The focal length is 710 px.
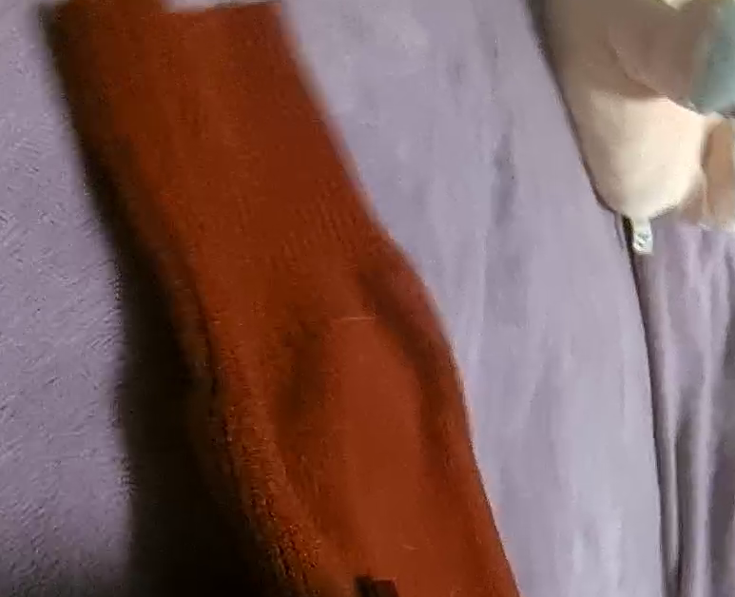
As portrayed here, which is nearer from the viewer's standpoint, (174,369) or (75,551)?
(75,551)

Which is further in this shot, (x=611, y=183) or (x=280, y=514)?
(x=611, y=183)

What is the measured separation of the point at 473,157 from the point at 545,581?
18.7cm

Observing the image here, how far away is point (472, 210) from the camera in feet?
0.933

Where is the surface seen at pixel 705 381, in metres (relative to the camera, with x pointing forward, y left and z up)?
(0.693, -0.357, -0.076)

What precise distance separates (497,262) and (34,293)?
22.6 cm

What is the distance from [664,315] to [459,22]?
1.506 ft

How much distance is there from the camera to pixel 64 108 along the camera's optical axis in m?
0.115

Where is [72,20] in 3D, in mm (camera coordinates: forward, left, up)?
(118, 53, 54)

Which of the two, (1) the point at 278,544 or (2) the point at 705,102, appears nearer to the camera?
(1) the point at 278,544

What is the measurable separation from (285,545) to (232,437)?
0.020 metres

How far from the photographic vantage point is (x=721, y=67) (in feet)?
1.518

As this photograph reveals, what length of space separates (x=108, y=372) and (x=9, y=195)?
34 millimetres

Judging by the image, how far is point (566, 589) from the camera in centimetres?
31.2

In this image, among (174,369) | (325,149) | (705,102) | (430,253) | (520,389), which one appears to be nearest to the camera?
(174,369)

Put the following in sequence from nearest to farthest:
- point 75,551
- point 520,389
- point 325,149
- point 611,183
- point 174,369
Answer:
point 75,551, point 174,369, point 325,149, point 520,389, point 611,183

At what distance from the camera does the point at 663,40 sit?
483mm

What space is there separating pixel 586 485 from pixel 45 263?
335 millimetres

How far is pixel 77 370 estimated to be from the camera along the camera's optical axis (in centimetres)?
10.8

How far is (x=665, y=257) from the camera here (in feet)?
2.296

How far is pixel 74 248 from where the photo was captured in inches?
4.42

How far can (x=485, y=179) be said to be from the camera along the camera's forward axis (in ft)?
1.018

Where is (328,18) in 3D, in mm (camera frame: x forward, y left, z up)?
(212, 11, 89)
